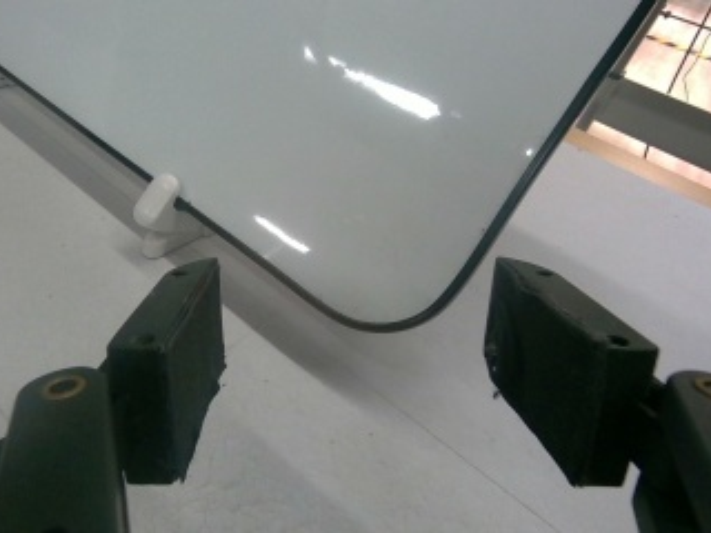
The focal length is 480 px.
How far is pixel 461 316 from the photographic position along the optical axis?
8.53 inches

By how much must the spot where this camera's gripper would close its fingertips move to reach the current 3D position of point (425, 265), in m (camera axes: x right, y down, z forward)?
(0.023, -0.007, 0.044)

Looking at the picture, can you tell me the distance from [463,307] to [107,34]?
0.650 ft

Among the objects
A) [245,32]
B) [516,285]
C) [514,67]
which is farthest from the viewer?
[245,32]

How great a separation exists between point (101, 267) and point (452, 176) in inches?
5.45

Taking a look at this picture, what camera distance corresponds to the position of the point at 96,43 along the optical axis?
7.99 inches

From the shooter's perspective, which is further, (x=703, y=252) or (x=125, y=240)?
(x=703, y=252)

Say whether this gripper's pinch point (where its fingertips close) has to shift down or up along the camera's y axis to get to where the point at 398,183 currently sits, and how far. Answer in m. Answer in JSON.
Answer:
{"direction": "up", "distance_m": 0.034}

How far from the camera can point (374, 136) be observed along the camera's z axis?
163 millimetres

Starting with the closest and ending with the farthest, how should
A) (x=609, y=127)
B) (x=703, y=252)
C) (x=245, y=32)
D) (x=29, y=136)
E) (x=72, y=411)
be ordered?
(x=72, y=411) → (x=245, y=32) → (x=29, y=136) → (x=703, y=252) → (x=609, y=127)

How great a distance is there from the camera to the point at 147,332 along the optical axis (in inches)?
2.74

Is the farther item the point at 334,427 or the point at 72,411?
the point at 334,427

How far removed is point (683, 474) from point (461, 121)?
4.73 inches

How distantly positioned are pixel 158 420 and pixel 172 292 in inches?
0.95

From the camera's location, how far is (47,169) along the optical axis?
0.716 feet

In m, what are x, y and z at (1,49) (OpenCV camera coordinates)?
(-0.177, -0.109, 0.224)

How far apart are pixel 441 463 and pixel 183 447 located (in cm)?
11.3

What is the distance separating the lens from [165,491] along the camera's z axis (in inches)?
5.27

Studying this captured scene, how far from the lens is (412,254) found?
15.8 centimetres

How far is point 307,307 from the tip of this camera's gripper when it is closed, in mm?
88

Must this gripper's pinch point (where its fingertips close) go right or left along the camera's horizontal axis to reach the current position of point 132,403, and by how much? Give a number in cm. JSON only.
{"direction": "left", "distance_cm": 3.1}

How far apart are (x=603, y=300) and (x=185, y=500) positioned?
213 millimetres

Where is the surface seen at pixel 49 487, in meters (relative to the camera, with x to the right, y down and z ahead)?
(-0.032, 0.023, 0.047)

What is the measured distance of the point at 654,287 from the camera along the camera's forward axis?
0.269 metres

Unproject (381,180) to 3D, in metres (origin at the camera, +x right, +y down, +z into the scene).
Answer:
(0.008, -0.028, 0.162)

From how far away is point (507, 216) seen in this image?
152 millimetres

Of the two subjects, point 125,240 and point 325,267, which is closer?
point 325,267
